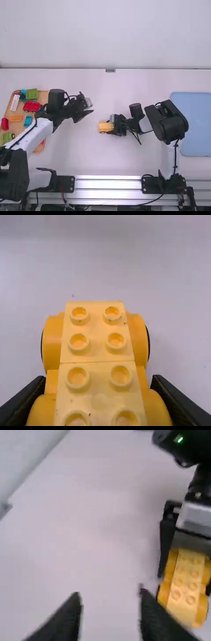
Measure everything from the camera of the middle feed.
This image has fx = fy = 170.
Q: Required end-effector translation to the yellow car at [101, 360]?
a. 0 mm left, 27 mm up and 12 mm back
b. 0 mm left, 27 mm down and 12 mm back
A: a
